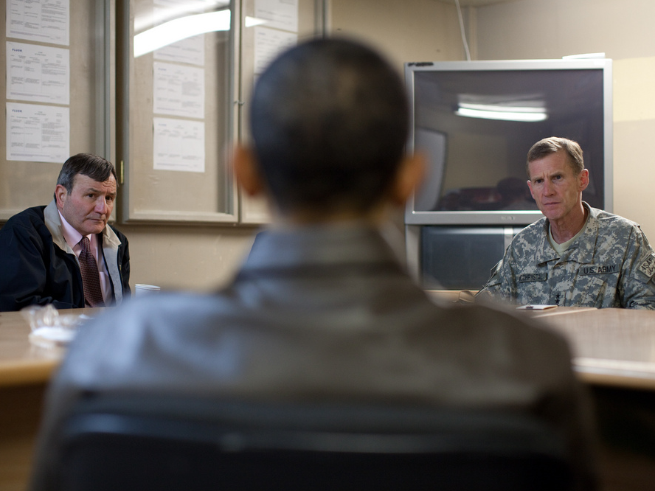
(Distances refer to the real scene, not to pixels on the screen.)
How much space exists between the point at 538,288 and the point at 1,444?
201 cm

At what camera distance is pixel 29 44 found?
2.87 m

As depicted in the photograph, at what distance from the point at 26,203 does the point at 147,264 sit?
651 mm

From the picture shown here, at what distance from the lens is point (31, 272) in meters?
2.33

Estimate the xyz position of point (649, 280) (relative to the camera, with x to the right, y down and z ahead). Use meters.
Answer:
(1.19, 0.13, 2.35)

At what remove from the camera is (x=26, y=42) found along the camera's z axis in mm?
2861

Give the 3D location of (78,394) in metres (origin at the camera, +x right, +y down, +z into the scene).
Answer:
(-0.20, 0.12, 0.52)

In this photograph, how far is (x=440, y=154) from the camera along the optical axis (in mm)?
3764

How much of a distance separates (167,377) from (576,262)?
7.53ft

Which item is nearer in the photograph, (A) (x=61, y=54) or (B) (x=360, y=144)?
(B) (x=360, y=144)

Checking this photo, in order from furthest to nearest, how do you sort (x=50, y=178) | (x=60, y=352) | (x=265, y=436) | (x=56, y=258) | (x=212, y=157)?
(x=212, y=157) → (x=50, y=178) → (x=56, y=258) → (x=60, y=352) → (x=265, y=436)

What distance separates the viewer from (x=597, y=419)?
1150 mm

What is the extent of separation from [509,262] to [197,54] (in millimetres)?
1935

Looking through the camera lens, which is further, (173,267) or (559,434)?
(173,267)

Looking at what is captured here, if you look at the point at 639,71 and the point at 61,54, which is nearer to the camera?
the point at 61,54

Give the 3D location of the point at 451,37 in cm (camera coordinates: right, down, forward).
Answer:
(87, -147, 448)

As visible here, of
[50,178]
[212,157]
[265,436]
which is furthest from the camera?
[212,157]

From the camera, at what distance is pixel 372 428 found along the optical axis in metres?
0.47

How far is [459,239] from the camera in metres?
3.70

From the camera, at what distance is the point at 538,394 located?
503 millimetres

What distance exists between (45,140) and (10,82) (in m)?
0.28

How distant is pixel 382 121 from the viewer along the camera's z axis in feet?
1.80

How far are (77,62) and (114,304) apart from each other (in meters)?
1.27
